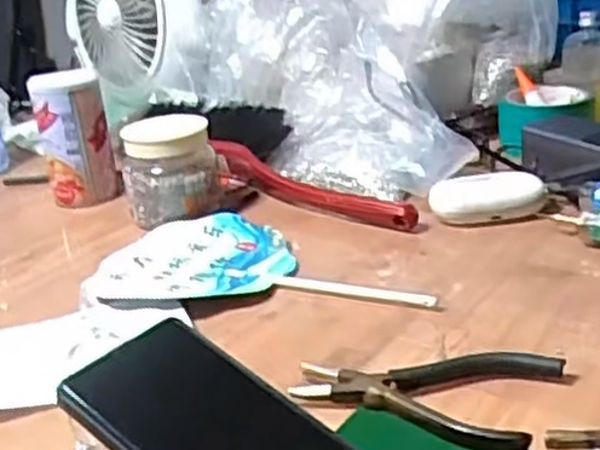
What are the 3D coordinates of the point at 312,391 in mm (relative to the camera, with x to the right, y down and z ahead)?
(7, 93, 470)

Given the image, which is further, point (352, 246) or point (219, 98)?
point (219, 98)

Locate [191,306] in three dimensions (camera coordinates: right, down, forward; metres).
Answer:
(-0.073, 0.055, 0.569)

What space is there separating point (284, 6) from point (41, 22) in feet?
4.292

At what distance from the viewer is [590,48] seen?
0.876m

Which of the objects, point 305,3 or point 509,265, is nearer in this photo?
point 509,265

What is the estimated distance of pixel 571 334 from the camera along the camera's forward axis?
19.84 inches

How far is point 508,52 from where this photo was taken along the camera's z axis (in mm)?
910

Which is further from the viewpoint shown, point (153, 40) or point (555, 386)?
point (153, 40)

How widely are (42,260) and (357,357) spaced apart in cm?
32.8

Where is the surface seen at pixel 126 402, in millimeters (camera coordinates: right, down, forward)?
(-75, 77, 368)

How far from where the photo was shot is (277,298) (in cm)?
59.4

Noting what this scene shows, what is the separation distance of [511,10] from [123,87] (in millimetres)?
496

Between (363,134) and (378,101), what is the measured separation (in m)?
0.038

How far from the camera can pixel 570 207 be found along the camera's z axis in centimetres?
67.2

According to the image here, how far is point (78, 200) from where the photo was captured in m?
0.820

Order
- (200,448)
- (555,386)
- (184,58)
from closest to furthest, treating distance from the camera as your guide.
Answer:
(200,448) → (555,386) → (184,58)

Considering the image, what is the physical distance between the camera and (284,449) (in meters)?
0.366

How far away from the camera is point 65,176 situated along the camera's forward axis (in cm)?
81.0

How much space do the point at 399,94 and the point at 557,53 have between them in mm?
268

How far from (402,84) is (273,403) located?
0.404 m

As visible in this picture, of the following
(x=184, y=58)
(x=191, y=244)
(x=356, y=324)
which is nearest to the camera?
(x=356, y=324)

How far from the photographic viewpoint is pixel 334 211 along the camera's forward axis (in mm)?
712
